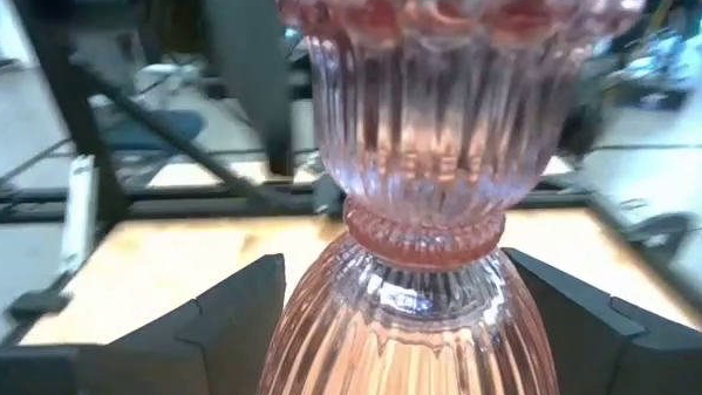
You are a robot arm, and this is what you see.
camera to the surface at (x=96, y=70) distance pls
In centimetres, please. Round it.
The surface at (x=96, y=70) appears at a camera distance of 46 cm.
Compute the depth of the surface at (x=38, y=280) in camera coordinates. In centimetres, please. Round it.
The camera sees the surface at (x=38, y=280) at a depth of 46 cm.
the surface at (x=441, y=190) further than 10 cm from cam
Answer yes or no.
no
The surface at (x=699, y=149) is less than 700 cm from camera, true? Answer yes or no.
yes
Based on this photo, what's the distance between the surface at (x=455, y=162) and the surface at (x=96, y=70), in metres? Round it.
The straight-line distance between the surface at (x=455, y=162) and the surface at (x=96, y=70) is 0.54 m.
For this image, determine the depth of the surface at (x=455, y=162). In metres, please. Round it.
Seen from the camera, the surface at (x=455, y=162) lies at a depth of 0.06 m.
